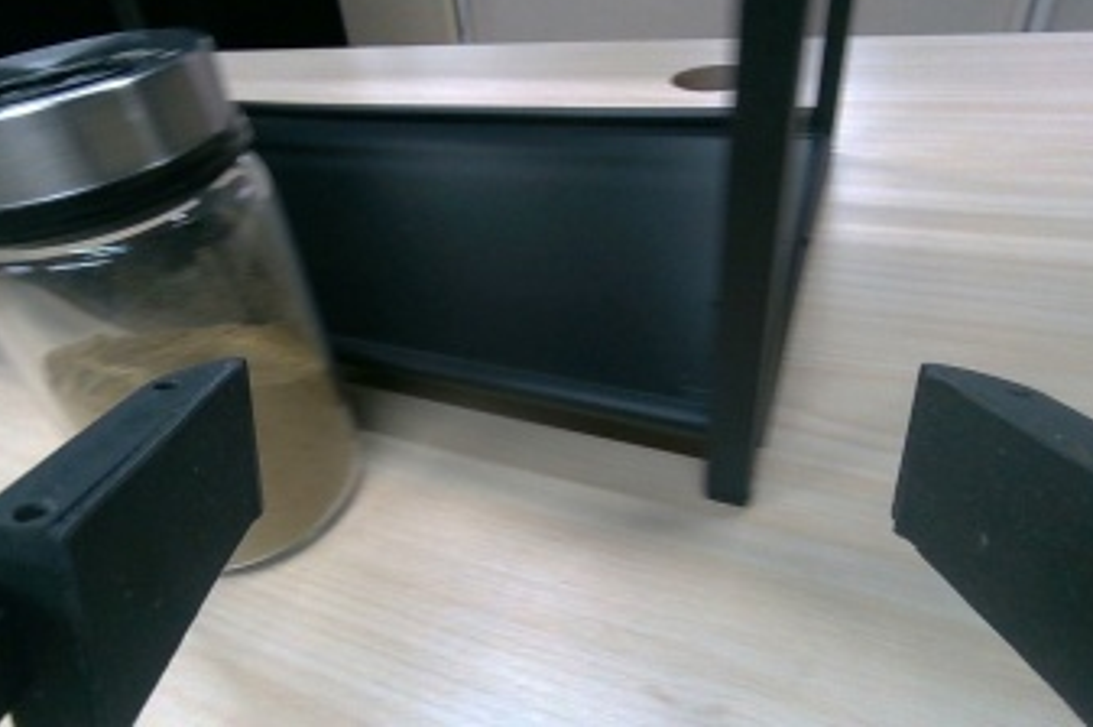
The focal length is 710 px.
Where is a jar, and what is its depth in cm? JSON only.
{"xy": [76, 163], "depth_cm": 6.3}
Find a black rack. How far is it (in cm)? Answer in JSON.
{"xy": [640, 248], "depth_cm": 13.5}
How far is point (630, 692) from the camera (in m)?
0.067
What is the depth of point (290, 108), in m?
0.237
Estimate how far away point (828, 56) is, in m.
0.150
